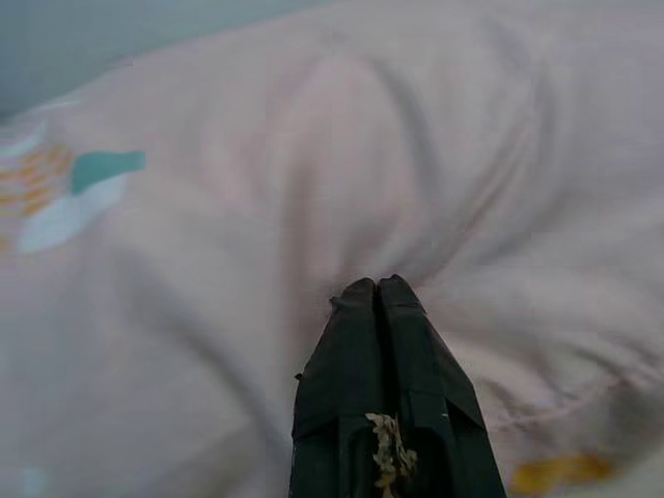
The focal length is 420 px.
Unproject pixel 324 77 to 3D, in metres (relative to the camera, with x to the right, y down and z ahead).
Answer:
(-0.003, -0.050, 0.125)

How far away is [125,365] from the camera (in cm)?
9.4

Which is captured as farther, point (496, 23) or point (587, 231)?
point (496, 23)

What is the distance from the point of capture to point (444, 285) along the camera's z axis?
107 millimetres

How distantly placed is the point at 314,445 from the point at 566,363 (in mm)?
63

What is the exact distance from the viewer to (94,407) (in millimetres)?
92

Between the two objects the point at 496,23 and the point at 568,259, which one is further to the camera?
the point at 496,23

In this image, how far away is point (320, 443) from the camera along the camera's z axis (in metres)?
0.063

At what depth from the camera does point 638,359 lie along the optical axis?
9.2cm

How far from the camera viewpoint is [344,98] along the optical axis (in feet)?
0.397

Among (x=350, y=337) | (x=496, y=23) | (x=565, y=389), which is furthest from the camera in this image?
(x=496, y=23)

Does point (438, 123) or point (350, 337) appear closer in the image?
point (350, 337)

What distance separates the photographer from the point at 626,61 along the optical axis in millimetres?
120

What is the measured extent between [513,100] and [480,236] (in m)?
0.040

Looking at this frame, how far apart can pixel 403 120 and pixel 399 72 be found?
0.018 meters

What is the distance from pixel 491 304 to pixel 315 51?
0.093 metres

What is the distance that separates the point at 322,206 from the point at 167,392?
0.056m

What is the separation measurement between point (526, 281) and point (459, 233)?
2.0cm

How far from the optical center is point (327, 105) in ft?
0.393

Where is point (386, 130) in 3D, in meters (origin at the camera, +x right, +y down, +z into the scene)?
(0.014, -0.031, 0.116)

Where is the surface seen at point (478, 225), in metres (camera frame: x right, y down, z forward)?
(0.037, -0.005, 0.110)

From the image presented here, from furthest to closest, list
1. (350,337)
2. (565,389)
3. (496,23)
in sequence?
(496,23) > (565,389) > (350,337)

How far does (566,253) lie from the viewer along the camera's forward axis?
0.105m
